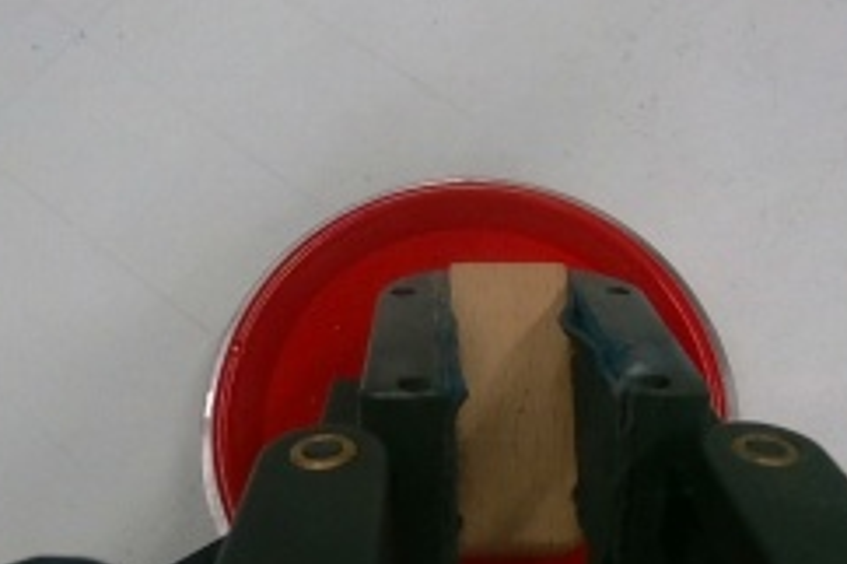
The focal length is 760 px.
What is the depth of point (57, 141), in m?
0.14
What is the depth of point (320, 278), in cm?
11.8
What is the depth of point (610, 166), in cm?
13.9
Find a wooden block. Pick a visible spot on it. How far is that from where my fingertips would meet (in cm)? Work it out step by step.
Where the fingertips would meet: pixel (499, 356), depth ~ 10.8 cm
Wooden block: pixel (512, 425), depth ~ 9.8 cm
Forward = object depth - fingertip depth = 9.8 - 10.8 = -1.0 cm
Right of the fingertips ~ 0.1 cm
Down from the fingertips ~ 0.9 cm
Distance = sqrt(forward**2 + right**2 + down**2) = sqrt((-1.0)**2 + 0.1**2 + 0.9**2) = 1.3 cm
